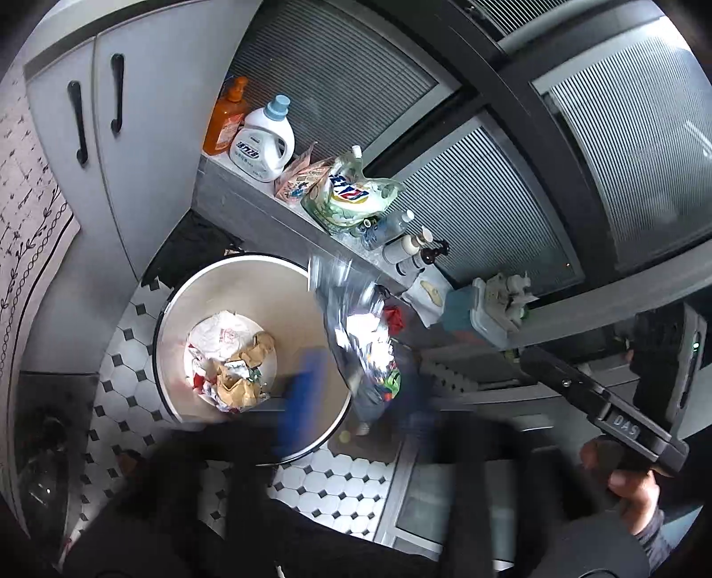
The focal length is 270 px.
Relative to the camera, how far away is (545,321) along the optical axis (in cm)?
86.3

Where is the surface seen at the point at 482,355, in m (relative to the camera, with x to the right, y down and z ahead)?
(0.634, 0.355, 1.232)

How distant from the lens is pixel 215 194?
758 mm

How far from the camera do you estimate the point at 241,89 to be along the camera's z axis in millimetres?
475

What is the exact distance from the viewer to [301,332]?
0.43 meters

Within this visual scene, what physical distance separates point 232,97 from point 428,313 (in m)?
0.93

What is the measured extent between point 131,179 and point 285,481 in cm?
105.7

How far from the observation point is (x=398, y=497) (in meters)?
0.98

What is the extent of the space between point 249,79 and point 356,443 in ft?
4.38

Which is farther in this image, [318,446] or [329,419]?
[329,419]

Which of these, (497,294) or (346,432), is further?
(346,432)

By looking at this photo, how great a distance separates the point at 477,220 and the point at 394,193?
28.1 cm

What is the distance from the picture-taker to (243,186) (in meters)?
0.70

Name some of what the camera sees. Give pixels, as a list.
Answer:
- shiny foil bag (356,338)

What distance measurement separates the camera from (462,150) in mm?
584

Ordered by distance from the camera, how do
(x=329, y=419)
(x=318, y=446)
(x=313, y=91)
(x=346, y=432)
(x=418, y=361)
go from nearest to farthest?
(x=318, y=446)
(x=329, y=419)
(x=313, y=91)
(x=346, y=432)
(x=418, y=361)

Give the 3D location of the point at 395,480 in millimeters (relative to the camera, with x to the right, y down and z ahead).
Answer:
(188, 916, 1030)

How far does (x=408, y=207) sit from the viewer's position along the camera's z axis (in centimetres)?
79.7
